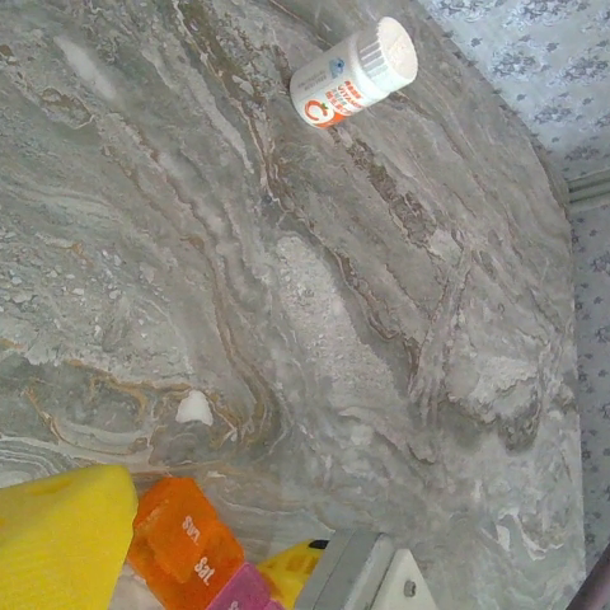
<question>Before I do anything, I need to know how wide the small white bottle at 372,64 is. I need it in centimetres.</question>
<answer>4.2cm</answer>
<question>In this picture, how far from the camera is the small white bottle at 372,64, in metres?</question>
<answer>0.303m</answer>
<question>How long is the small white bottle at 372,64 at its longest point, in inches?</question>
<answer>3.5in</answer>
